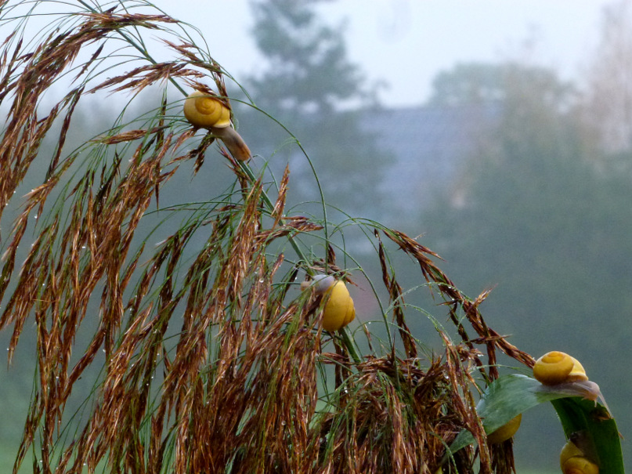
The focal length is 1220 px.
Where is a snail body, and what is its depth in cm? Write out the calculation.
Pixel: (566, 376)
Opposite edges: (536, 360), (607, 406)
Size in pixels = sqrt((607 - 536)^2 + (406 - 360)^2) = 85 px
Real size: about 3.4 cm
Distance = focal length * real size / size in pixels = 1220 * 3.4 / 85 = 48.8 cm
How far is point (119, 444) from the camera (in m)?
0.469
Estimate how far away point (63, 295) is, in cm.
48.2
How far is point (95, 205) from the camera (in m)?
0.499
